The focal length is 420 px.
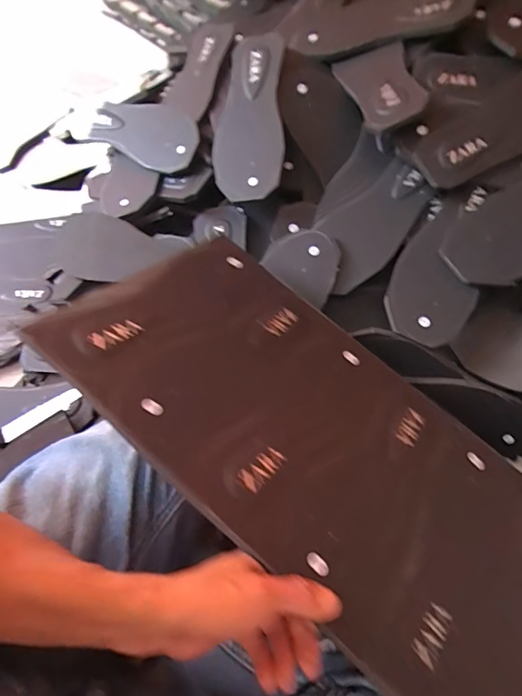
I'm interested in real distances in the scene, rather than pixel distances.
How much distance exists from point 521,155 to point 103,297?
0.505 meters

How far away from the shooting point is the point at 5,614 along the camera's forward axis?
27.3cm

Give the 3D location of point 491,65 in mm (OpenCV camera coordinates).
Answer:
(299, -366, 550)

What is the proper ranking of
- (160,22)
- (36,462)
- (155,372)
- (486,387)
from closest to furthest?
(155,372)
(36,462)
(486,387)
(160,22)

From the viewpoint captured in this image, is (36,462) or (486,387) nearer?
(36,462)

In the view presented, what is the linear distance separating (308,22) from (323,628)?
79.4cm

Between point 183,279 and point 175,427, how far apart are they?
16.7 cm

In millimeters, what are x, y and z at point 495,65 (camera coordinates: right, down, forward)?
(303, -365, 548)

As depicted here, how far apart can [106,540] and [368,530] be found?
0.226 m

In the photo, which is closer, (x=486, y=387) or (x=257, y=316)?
(x=257, y=316)

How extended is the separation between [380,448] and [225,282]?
0.236 metres

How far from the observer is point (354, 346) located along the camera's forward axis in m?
0.477

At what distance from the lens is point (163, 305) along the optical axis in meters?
0.409

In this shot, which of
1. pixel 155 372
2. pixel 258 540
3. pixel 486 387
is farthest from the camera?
pixel 486 387

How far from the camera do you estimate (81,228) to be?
672 mm

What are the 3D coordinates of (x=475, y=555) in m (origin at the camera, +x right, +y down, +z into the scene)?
(0.190, 0.184, 0.375)

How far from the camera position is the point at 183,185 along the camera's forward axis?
2.104 feet

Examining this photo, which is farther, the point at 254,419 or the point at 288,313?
the point at 288,313

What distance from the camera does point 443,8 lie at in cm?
54.9

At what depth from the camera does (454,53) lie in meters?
0.564

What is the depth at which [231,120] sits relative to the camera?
0.591m

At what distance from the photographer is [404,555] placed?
352mm

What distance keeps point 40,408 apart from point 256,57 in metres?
0.561
